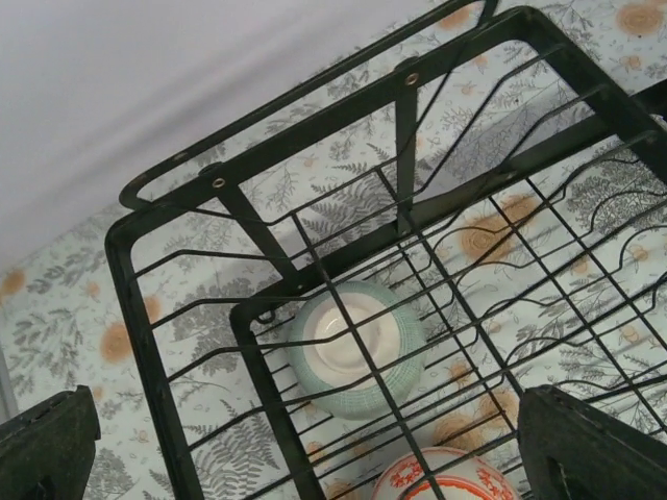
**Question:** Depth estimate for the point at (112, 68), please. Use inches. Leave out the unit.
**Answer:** 14.4

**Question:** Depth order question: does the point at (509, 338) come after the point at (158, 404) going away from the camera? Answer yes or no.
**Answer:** yes

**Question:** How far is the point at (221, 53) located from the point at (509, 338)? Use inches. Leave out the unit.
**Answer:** 14.2

